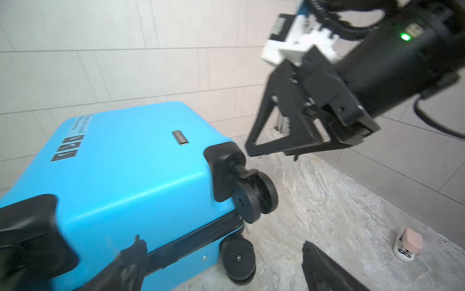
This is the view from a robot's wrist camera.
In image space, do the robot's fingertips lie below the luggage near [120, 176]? Yes.
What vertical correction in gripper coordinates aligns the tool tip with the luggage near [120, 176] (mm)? Down: 24 mm.
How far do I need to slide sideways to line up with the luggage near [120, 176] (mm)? Left: 125 mm.
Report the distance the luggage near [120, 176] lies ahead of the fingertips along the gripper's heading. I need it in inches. Approx. 4.2 in.
